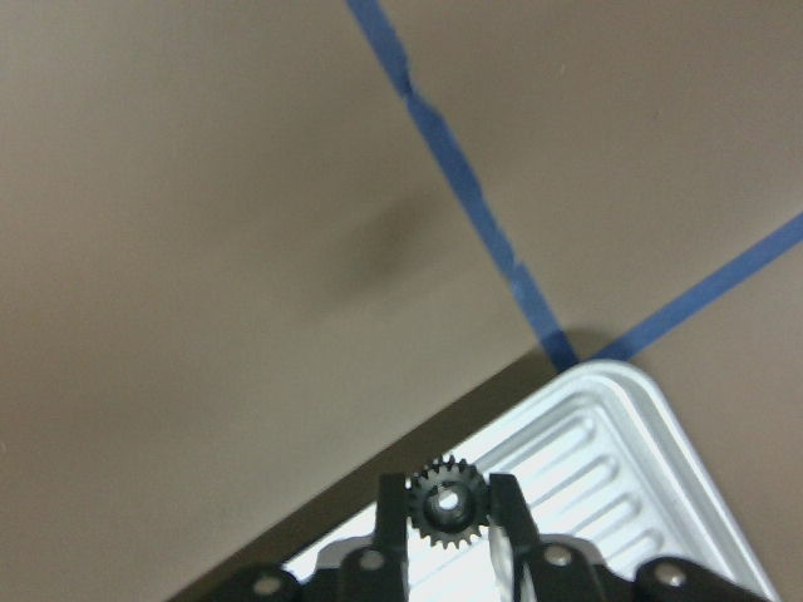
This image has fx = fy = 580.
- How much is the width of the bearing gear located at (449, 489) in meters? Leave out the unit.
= 0.019
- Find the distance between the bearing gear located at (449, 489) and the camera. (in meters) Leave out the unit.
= 0.144
